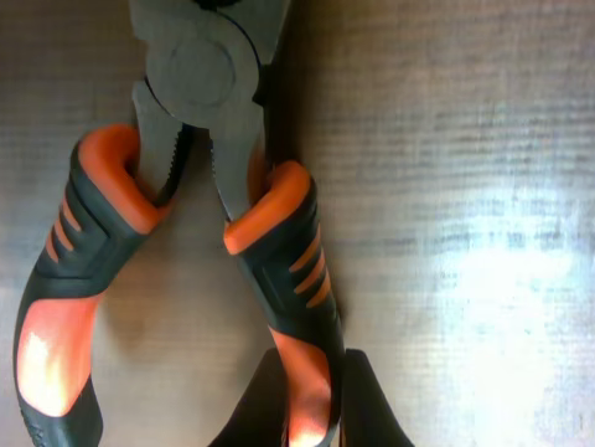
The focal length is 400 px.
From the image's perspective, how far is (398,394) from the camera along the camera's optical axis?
0.372ft

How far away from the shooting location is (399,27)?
0.06 metres

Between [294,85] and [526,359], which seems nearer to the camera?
[294,85]

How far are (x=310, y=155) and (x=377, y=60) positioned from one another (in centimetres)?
2.1

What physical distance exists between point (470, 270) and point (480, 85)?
0.04 m

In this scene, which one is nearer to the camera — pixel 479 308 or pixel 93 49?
pixel 93 49

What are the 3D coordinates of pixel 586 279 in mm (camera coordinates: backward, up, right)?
(-86, -12, 64)

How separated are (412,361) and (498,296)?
3.0 centimetres

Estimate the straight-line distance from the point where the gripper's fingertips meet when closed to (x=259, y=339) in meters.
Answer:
0.02

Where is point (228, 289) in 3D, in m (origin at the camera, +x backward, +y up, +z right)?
(-0.098, -0.016, -0.017)

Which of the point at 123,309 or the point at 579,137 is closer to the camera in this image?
the point at 579,137

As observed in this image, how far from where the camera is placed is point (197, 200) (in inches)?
3.35

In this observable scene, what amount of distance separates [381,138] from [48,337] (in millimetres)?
75

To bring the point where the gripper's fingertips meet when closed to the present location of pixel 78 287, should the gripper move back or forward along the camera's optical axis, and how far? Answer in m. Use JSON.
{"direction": "back", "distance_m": 0.018}

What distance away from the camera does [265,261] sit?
2.72 inches

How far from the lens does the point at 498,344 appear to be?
9.9 centimetres

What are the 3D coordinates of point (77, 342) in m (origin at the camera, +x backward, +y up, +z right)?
(-0.084, -0.024, -0.045)

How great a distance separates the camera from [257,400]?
2.67 inches

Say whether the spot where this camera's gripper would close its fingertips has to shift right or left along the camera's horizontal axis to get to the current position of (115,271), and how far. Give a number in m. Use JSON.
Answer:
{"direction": "left", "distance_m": 0.038}

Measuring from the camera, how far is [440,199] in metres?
0.08

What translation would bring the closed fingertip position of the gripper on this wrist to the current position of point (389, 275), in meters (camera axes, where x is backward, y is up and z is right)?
(0.004, 0.023, 0.018)

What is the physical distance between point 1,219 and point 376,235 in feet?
0.28

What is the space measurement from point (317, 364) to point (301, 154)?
0.134ft

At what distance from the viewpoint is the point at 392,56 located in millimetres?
66

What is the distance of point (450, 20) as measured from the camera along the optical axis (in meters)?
0.06
